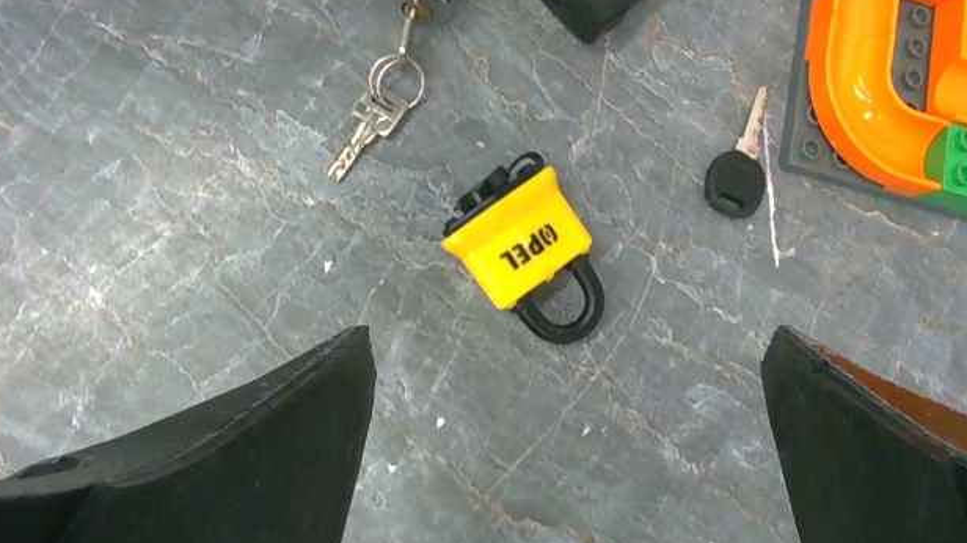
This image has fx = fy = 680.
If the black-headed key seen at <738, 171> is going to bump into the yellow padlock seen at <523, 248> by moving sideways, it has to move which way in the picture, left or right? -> left
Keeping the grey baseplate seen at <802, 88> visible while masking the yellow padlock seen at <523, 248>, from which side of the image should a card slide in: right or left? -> left
